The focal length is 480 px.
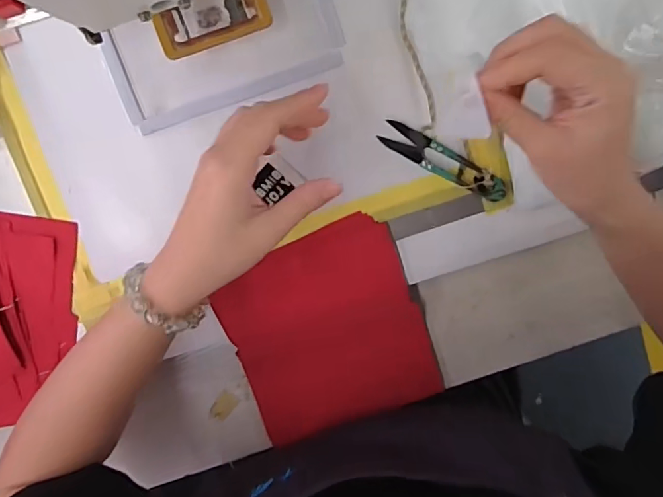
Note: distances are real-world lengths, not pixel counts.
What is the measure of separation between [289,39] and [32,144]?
0.695 ft

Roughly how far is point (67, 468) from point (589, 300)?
0.434m

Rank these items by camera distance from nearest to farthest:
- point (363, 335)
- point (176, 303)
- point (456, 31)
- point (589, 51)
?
1. point (589, 51)
2. point (176, 303)
3. point (456, 31)
4. point (363, 335)

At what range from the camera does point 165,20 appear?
337mm

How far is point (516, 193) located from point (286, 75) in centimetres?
20.2

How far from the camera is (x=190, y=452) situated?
1.375 feet

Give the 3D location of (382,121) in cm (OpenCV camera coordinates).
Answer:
(4.0, -9.8, 37.2)

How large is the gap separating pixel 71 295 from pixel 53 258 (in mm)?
32

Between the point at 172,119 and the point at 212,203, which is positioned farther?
the point at 172,119

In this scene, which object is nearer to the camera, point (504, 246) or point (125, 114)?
point (125, 114)

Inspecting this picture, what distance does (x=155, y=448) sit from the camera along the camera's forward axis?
404 millimetres

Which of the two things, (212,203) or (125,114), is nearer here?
(212,203)

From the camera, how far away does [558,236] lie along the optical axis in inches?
15.57

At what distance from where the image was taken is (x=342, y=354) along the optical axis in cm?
40.2

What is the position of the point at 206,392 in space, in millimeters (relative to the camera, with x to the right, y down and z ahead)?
(-110, 127, 426)

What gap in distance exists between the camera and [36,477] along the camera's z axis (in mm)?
320

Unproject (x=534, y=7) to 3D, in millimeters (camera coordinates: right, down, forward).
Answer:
(148, -175, 350)

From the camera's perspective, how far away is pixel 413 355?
1.326 feet

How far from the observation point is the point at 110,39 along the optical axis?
14.13 inches

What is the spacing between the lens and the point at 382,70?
366 millimetres

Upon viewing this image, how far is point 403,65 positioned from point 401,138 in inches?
2.15

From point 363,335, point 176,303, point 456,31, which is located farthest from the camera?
point 363,335

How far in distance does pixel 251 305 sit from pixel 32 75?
240 millimetres
